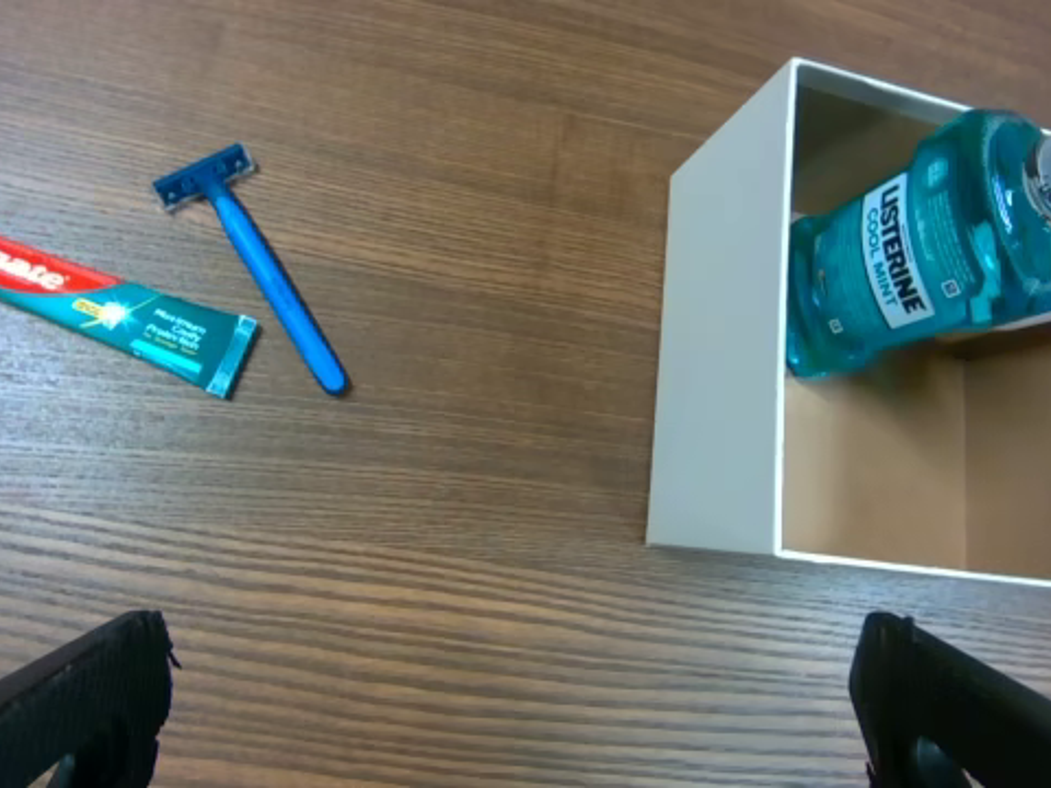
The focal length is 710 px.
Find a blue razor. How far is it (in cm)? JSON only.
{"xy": [200, 182], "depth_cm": 29.4}
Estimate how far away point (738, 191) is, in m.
0.283
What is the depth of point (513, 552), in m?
0.310
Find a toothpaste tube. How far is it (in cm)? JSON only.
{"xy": [171, 331], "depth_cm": 28.0}
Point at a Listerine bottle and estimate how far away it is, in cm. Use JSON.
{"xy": [936, 259], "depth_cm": 25.1}
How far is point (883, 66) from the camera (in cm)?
41.1
